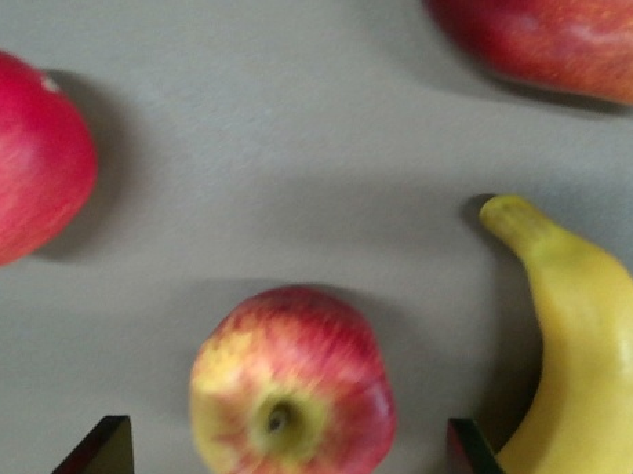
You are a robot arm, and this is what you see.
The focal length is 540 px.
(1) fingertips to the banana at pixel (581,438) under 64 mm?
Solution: No
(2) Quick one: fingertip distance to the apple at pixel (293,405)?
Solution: The distance separating the apple at pixel (293,405) from the fingertips is 13 mm.
